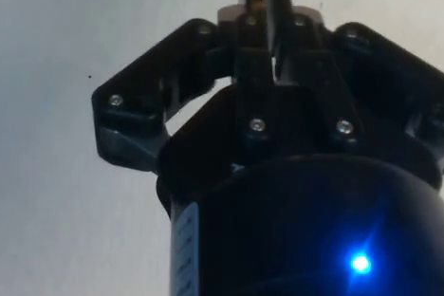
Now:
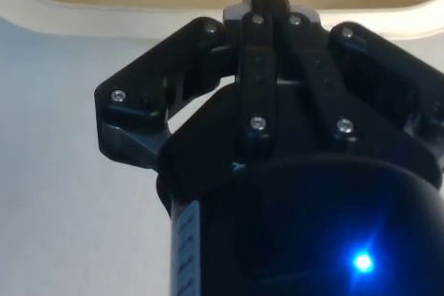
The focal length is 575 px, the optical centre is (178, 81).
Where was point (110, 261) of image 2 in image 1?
[99, 226]
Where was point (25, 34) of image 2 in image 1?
out of view
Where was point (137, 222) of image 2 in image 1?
[131, 183]
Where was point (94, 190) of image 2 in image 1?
[79, 145]
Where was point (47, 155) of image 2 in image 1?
[20, 102]
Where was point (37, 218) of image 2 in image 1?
[10, 177]
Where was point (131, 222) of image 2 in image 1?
[124, 183]
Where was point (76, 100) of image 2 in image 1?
[54, 35]
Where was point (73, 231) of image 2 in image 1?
[54, 192]
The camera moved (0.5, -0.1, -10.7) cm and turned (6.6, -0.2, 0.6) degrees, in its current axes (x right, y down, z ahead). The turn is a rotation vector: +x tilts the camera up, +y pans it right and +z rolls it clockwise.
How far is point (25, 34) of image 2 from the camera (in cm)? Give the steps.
Same point in image 1: out of view, so can't triangulate
Depth by eye ≈ 50.1 cm
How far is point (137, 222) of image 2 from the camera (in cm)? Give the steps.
Same point in image 1: (131, 183)
Lens distortion: small
Without the rotation = (131, 183) rotated by (-6.6, 0.2, -0.6) degrees = (133, 254)
Shift in y = 254 - 222 = 32 px
Pixels from centre = 254 - 81 = 173 px
Depth = (focal length × move down - pixels from centre × move ahead) / shift = (575 × (-0.1) - 173 × (-10.7)) / 32 = (-57.5 - (-1851.1)) / 32 = 1793.6 / 32 = 56.0 cm
